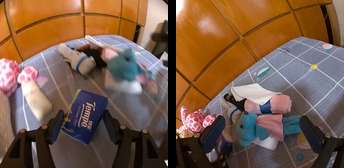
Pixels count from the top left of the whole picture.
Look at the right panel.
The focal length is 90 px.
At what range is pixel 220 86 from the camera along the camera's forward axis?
0.50m

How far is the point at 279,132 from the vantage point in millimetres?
150

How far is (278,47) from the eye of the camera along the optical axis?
50.4cm

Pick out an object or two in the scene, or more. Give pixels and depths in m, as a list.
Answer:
- blue plush toy (252, 129): 0.161 m

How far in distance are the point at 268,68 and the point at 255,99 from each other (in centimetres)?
19.2

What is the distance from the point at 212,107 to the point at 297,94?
41.2cm

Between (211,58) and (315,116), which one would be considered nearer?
(315,116)

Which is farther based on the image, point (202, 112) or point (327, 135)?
point (202, 112)

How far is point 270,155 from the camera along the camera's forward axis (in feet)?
0.51

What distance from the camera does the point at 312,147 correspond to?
58 millimetres

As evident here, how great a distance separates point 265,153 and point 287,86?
20.0 cm

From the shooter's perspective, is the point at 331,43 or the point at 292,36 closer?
the point at 292,36

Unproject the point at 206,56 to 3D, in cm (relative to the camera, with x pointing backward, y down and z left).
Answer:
(-39.0, -14.3, 27.4)

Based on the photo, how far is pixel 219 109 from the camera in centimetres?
37.6

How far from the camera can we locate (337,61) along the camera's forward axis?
21.4 cm

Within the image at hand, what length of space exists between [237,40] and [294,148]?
1.585 feet

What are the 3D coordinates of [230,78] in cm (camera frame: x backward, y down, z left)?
(-49.9, -3.0, 17.0)

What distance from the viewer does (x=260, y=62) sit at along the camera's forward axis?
45.2 cm
